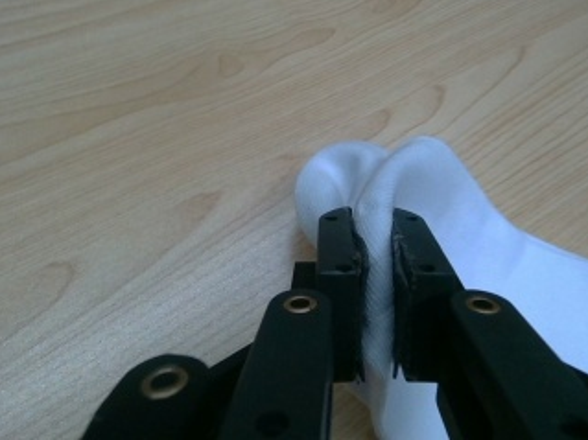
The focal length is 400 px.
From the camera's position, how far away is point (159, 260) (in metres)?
0.132

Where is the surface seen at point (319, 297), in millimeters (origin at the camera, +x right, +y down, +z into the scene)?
(5, 14, 72)

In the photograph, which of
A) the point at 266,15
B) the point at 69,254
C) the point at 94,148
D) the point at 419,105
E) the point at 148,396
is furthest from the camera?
the point at 266,15

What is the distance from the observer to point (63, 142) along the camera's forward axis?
0.153 m

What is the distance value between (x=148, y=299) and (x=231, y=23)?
138mm

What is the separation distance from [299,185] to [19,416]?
0.328 feet

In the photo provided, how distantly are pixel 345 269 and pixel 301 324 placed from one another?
1.7 cm

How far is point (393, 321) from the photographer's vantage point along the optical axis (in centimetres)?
8.5

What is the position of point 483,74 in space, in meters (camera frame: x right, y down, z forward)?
(0.093, -0.071, 0.188)

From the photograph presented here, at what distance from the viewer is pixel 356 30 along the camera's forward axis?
19.8cm

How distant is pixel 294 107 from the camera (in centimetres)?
16.8

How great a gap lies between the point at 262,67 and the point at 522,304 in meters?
0.141

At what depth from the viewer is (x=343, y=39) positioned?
19.3cm

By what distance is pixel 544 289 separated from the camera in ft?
0.379

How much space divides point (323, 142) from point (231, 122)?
0.124ft

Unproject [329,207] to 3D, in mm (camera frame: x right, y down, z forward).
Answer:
(11, -4, 120)

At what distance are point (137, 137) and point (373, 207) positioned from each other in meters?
0.103

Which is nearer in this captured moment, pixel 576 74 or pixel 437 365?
pixel 437 365

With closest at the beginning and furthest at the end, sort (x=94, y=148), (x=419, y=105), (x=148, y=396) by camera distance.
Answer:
(x=148, y=396)
(x=94, y=148)
(x=419, y=105)

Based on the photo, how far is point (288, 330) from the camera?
6.5 centimetres

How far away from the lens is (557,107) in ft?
0.590

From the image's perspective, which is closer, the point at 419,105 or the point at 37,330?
the point at 37,330

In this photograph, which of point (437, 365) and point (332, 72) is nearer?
point (437, 365)
